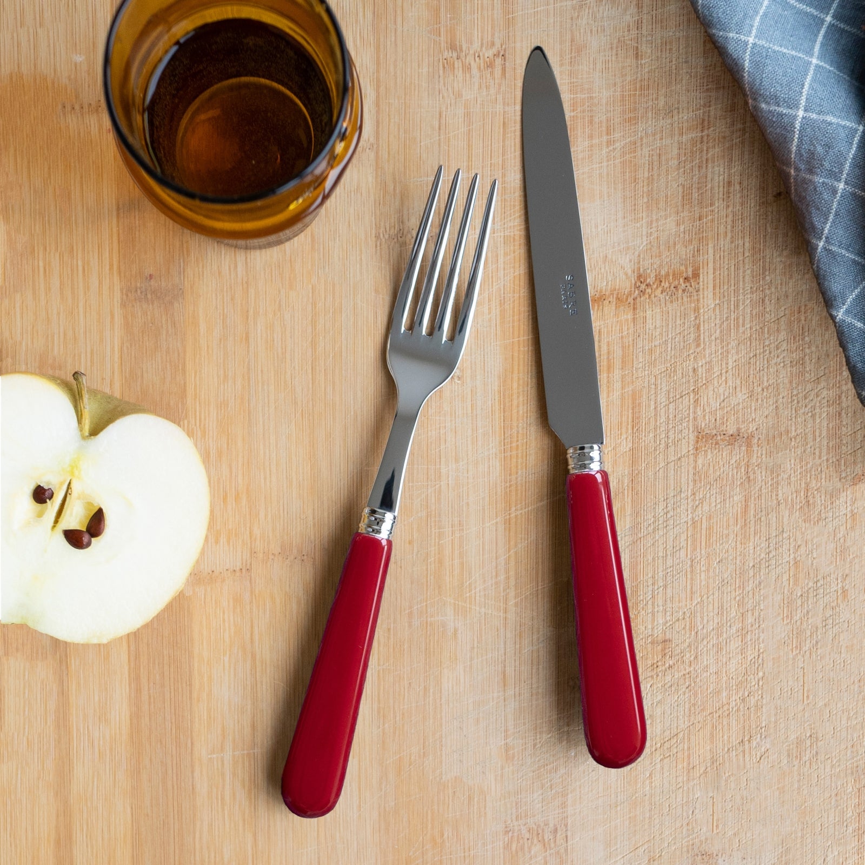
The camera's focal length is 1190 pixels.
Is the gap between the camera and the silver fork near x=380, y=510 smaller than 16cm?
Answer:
nope
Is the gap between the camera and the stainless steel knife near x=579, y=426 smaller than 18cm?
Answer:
nope
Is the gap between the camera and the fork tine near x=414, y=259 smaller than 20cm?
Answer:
nope
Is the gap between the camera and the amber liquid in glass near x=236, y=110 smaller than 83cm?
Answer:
yep
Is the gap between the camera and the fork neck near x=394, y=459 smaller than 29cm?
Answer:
nope
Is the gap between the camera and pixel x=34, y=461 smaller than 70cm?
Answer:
yep
